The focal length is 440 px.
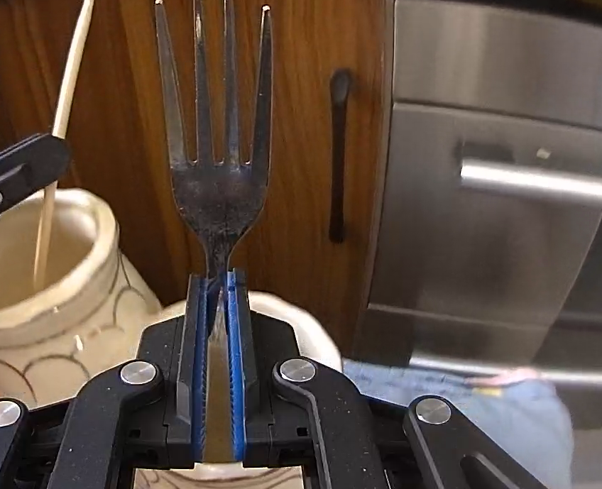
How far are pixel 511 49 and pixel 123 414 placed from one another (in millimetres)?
306

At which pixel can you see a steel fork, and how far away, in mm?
(221, 198), 123 mm

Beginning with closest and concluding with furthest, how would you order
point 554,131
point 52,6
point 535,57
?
1. point 535,57
2. point 554,131
3. point 52,6

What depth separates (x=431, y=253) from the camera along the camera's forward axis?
14.95 inches

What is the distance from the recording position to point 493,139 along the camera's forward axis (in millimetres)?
301

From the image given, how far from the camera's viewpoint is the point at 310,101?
0.32m

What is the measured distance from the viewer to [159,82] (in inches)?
13.40

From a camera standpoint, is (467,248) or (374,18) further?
(467,248)

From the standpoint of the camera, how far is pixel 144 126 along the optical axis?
0.37 meters

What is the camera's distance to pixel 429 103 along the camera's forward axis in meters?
0.30

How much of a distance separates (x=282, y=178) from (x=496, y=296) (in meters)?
0.23

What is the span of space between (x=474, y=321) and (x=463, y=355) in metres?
0.05

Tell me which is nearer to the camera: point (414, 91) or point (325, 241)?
point (414, 91)

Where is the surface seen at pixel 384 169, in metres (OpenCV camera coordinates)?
(0.067, -0.057, 0.342)

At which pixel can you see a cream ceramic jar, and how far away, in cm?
(49,300), 12.2 cm

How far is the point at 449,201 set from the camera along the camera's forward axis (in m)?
0.34

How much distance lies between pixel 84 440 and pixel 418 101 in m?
0.30

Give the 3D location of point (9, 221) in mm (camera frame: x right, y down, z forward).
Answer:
(-128, -6, 163)

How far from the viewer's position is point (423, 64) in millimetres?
281
